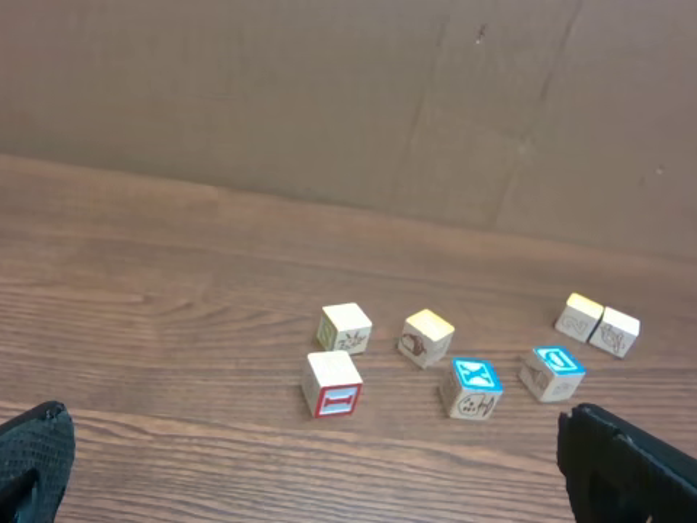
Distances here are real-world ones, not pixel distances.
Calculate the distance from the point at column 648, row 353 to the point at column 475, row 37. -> Approx. 15.0 inches
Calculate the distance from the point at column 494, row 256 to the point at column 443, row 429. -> Approx. 12.2 inches
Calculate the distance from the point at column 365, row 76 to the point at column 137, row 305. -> Approx. 14.6 inches
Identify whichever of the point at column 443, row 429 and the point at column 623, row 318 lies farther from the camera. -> The point at column 623, row 318
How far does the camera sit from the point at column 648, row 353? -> Approx. 18.8 inches
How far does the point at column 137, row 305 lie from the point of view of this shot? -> Approx. 14.4 inches
